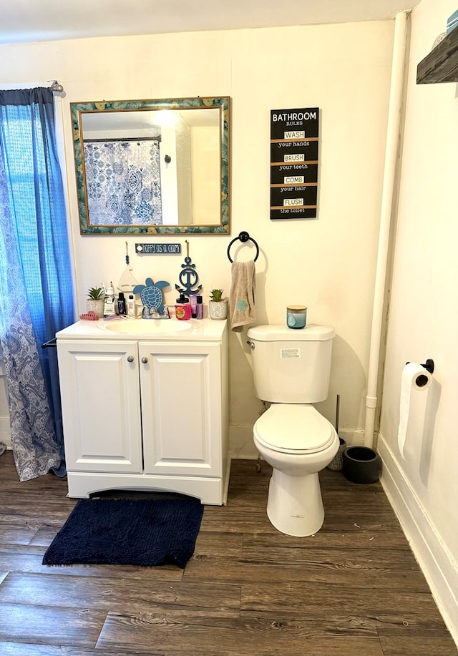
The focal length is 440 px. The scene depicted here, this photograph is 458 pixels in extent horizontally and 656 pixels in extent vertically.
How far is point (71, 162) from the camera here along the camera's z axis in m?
2.42

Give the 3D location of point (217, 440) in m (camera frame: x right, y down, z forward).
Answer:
(-0.05, 0.54, 2.11)

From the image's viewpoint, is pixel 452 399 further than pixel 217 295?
No

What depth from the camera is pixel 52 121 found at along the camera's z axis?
2.30 m

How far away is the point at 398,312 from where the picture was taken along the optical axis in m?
2.21

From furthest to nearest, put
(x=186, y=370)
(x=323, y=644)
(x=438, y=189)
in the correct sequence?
(x=186, y=370) → (x=438, y=189) → (x=323, y=644)

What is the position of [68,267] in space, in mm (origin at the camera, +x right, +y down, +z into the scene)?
(-916, -343, 2492)

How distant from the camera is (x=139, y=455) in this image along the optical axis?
218 cm

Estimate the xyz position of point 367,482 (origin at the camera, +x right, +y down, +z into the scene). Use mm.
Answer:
(748, 835, 2359)

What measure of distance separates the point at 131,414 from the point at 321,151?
5.43 ft

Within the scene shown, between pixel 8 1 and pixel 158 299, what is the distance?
4.88 ft

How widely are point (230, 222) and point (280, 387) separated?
36.6 inches

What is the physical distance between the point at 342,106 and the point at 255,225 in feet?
2.40

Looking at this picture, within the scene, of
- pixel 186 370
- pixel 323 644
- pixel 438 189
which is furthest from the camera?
pixel 186 370

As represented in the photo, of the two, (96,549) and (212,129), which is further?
(212,129)

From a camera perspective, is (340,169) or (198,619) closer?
(198,619)

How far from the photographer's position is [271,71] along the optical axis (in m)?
2.22

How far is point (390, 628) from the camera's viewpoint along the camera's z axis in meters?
1.50

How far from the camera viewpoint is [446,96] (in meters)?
1.67

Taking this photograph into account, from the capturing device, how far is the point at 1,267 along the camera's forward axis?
2.38m

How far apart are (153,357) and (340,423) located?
3.99ft

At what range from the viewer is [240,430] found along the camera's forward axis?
2.62 meters

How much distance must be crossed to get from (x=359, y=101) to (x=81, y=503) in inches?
97.4
